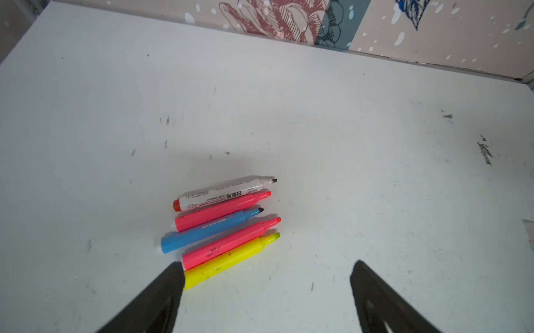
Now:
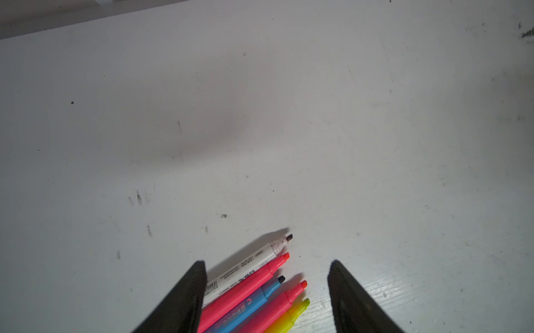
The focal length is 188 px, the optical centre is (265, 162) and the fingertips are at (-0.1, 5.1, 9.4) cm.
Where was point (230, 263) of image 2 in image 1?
[222, 183]
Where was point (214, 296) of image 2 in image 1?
[203, 200]
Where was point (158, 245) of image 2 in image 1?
[168, 157]
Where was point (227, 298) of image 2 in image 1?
[213, 206]
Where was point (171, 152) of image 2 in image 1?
[202, 102]
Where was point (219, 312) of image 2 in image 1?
[203, 216]
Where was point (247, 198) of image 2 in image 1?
[248, 147]
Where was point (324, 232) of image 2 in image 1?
[301, 188]
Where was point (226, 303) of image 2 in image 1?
[212, 210]
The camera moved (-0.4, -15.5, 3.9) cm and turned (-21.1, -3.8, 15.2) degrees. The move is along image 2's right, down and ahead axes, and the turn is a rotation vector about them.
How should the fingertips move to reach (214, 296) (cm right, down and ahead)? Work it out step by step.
In image 1: (203, 200)
Lens distortion: small
Without the rotation = (203, 200) rotated by (21.1, 3.8, -15.2) degrees = (220, 144)
Shift in y = 144 - 296 = -152 px
Pixels from centre = 144 - 162 = -18 px
Depth = (focal length × move down - pixels from centre × move ahead) / shift = (188 × (-15.5) - (-18) × 3.9) / (-152) = (-2914 - (-70.2)) / (-152) = -2843.8 / (-152) = 18.7 cm
Right of the camera ≈ -5.1 cm
Down from the camera ≈ 12.5 cm
Offset = (right, down, depth) - fingertips = (-5.1, 12.5, 18.7) - (-0.1, 5.1, 9.4) = (-5.0, 7.4, 9.3) cm
Is that point where the fingertips would close? no
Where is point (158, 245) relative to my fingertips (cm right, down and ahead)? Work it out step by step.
In image 1: (168, 157)
Lens distortion: small
Without the rotation = (168, 157) rotated by (21.1, 3.8, -15.2) degrees = (171, 112)
Shift in y = 112 - 245 = -133 px
Pixels from centre = 112 - 162 = -50 px
Depth = (focal length × move down - pixels from centre × move ahead) / shift = (188 × (-15.5) - (-50) × 3.9) / (-133) = (-2914 - (-195)) / (-133) = -2719 / (-133) = 20.4 cm
Right of the camera ≈ -11.6 cm
Down from the camera ≈ 8.5 cm
Offset = (right, down, depth) - fingertips = (-11.6, 8.5, 20.4) - (-0.1, 5.1, 9.4) = (-11.5, 3.4, 11.0) cm
Is that point where the fingertips would close? no
